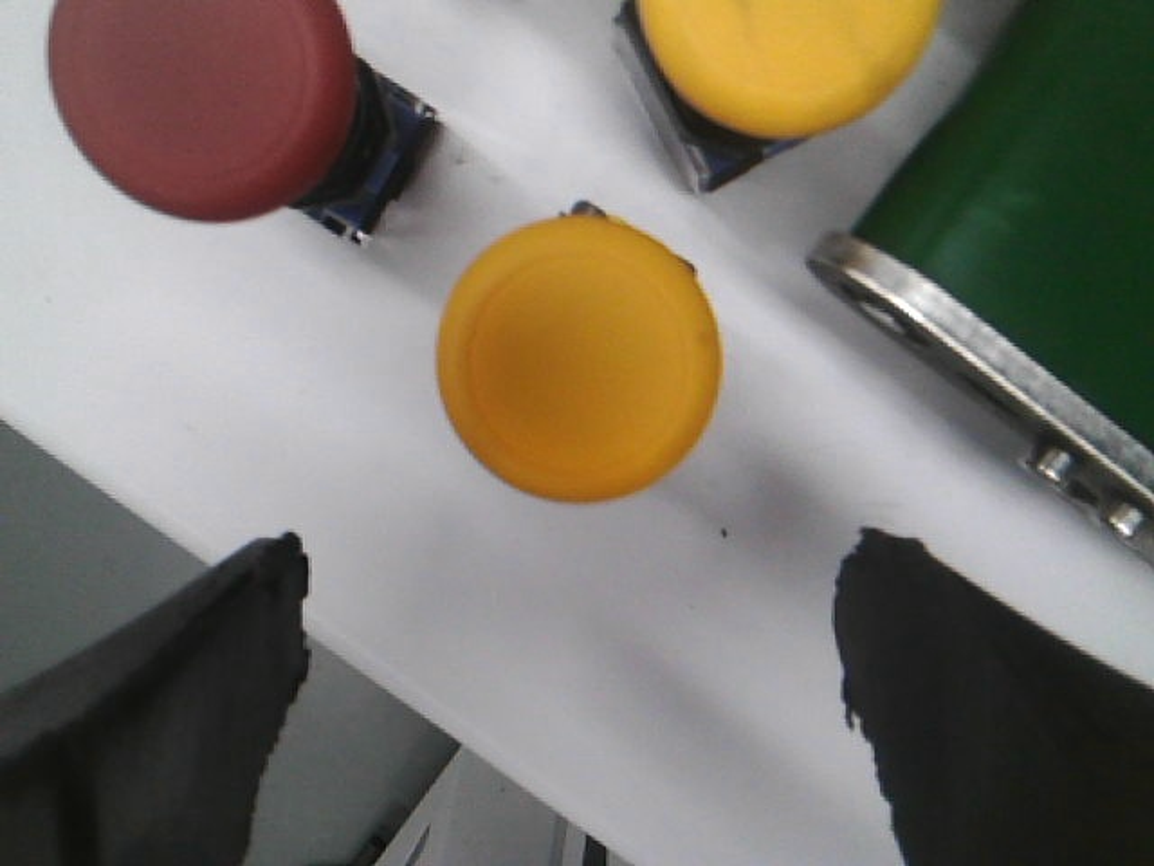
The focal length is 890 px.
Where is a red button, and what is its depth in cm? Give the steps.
Position in the image: (210, 107)
Opposite edges: (60, 110), (352, 110)
Size in pixels = 352 - 60 = 292 px
Real size ≈ 3.6 cm
Distance = focal length * real size / size in pixels = 890 * 3.6 / 292 = 11.0 cm
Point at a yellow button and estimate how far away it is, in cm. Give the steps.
Position in the image: (579, 350)
Opposite edges: (579, 217), (579, 500)
Size in pixels = 500 - 217 = 283 px
Real size ≈ 3.7 cm
Distance = focal length * real size / size in pixels = 890 * 3.7 / 283 = 11.6 cm
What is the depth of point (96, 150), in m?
0.114
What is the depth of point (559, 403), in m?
0.116
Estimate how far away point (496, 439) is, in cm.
11.7
